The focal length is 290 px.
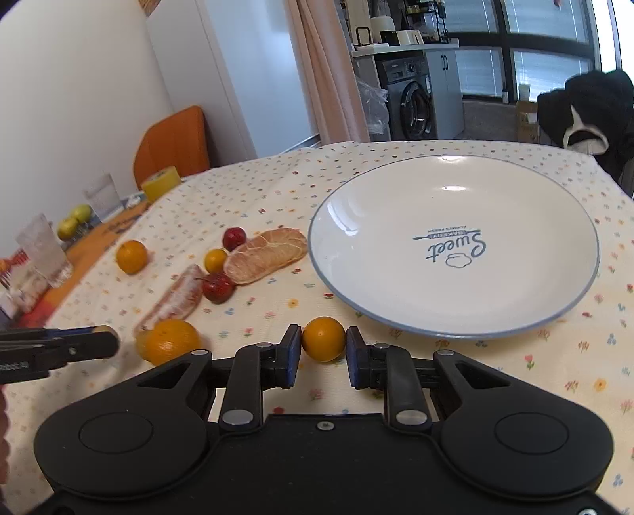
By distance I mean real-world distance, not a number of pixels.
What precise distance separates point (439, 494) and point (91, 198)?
0.788 meters

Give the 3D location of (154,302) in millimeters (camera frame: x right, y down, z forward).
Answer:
(-165, 39, 249)

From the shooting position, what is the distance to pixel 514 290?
16.0 centimetres

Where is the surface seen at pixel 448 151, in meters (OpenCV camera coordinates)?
(0.170, -0.154, 0.366)

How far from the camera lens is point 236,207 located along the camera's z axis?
0.373 meters

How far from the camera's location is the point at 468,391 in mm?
63

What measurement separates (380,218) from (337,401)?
0.155 m

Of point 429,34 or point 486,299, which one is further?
point 429,34

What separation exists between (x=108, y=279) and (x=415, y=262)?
379 millimetres

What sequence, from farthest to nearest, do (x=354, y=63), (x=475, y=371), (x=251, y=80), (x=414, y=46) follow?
1. (x=414, y=46)
2. (x=354, y=63)
3. (x=251, y=80)
4. (x=475, y=371)

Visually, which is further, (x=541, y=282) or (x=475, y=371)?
(x=541, y=282)

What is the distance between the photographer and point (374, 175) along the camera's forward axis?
26.0 cm

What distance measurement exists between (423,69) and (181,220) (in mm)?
1906

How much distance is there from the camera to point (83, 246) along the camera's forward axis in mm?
492

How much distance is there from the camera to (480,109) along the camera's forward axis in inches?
82.15

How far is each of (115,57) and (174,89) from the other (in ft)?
1.237

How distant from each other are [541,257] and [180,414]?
0.218 metres

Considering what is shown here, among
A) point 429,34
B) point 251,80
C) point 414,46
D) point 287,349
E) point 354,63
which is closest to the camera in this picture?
point 287,349

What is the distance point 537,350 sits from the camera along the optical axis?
127 millimetres

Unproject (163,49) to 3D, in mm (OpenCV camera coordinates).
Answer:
(-697, -914, 880)

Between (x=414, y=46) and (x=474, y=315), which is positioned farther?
(x=414, y=46)

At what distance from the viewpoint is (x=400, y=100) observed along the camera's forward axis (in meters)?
1.478

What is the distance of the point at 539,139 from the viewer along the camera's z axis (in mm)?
846
